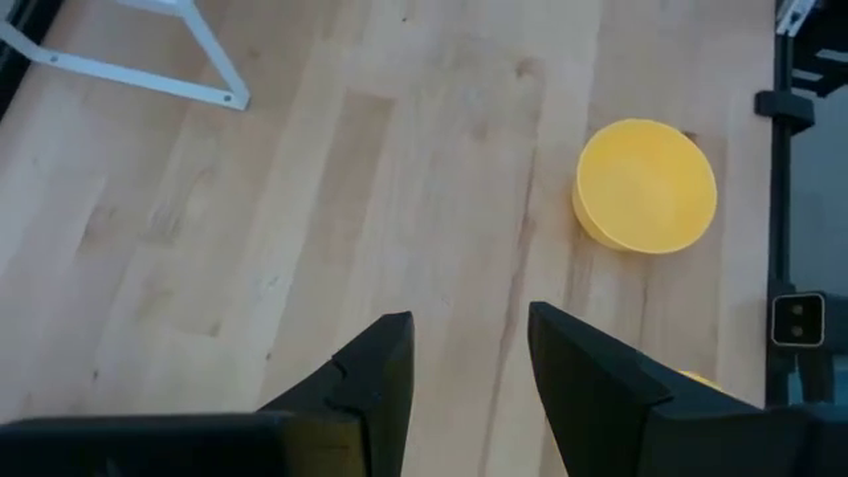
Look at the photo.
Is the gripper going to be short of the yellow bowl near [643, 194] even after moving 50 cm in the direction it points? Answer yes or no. No
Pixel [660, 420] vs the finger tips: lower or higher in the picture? Lower
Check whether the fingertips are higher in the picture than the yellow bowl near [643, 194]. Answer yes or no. No
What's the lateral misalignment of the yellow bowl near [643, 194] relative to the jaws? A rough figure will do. 7 in right
